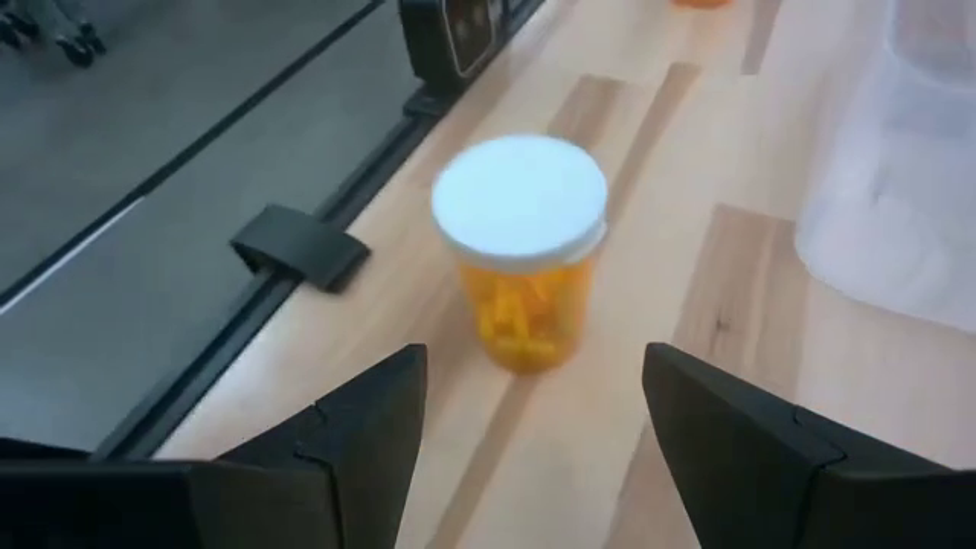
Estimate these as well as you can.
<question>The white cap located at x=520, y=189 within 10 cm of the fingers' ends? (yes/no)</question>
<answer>Yes</answer>
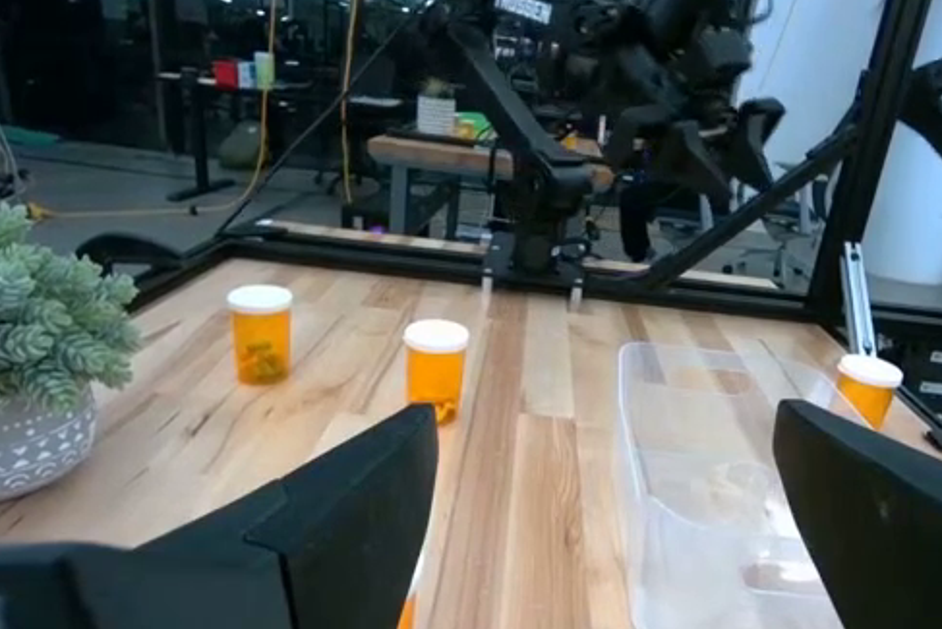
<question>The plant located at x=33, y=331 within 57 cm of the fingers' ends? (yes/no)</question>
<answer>Yes</answer>
